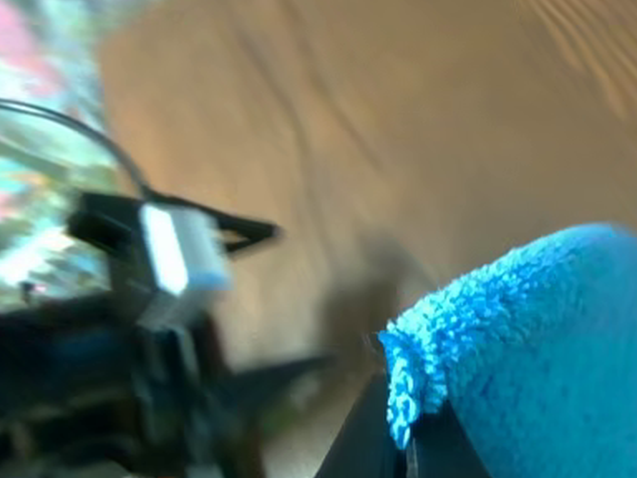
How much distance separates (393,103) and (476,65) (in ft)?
0.271

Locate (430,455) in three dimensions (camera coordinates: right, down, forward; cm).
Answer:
(1.4, 2.7, 6.7)

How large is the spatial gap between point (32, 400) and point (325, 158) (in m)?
0.316

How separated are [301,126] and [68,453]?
1.124 ft

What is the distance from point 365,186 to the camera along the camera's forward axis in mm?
473

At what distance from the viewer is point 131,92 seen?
0.694 metres

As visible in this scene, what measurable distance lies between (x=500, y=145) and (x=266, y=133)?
0.794ft

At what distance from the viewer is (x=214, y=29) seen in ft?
2.187

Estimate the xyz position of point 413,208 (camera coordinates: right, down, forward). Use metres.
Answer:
(0.080, -0.026, 0.442)

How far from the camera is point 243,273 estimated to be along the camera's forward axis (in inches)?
19.84

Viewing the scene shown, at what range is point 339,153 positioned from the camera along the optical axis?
501 mm

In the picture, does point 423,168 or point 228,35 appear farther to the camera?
point 228,35

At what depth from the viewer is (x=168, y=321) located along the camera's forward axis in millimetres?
242

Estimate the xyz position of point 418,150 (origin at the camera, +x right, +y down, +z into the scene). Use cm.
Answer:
(8.8, -7.7, 46.0)

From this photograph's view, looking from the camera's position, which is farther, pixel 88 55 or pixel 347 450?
pixel 88 55

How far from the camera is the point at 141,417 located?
0.965 ft

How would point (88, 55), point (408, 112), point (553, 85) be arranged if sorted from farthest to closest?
point (88, 55), point (408, 112), point (553, 85)

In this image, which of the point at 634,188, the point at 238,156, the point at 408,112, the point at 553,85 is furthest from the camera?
the point at 238,156

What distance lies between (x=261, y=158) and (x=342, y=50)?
140 mm

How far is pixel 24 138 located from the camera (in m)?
0.950

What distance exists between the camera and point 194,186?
0.575 meters

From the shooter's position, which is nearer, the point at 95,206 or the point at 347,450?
the point at 347,450

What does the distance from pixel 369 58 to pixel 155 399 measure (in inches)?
15.01
